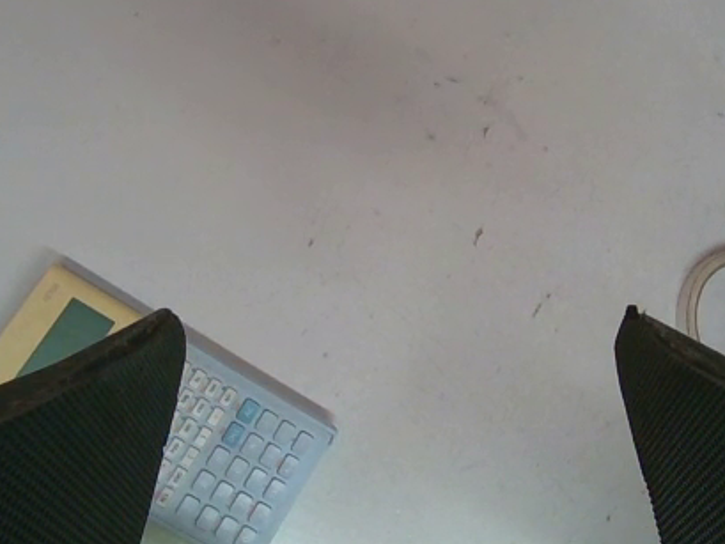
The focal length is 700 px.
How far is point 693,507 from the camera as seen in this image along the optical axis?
0.109 meters

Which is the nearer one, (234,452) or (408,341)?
(234,452)

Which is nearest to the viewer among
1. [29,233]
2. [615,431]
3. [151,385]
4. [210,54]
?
[151,385]

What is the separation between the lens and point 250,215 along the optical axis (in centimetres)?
37.3

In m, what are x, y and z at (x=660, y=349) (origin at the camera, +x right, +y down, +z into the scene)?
(0.054, 0.014, 0.123)

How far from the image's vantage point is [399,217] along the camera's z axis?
391 mm

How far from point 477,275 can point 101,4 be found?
0.817 ft

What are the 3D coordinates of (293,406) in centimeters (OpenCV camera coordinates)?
(-3.5, 6.8, 36.1)

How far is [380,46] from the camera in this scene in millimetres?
396

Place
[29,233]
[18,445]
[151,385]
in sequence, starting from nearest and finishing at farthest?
[18,445] < [151,385] < [29,233]

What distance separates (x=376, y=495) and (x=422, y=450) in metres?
0.034

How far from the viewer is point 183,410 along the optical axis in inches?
13.64

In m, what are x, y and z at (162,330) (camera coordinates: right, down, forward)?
(-0.039, 0.011, 0.139)

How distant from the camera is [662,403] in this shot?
122 millimetres

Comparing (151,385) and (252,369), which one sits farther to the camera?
(252,369)

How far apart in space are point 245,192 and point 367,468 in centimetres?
16.1

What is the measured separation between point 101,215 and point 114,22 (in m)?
0.102

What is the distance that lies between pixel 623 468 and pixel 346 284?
0.201 meters

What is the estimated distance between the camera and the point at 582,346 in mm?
411

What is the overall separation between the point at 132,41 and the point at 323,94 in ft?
0.338

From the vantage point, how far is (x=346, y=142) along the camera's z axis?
38.7 centimetres

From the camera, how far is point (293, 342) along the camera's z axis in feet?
1.224

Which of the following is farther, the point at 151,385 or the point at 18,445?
the point at 151,385
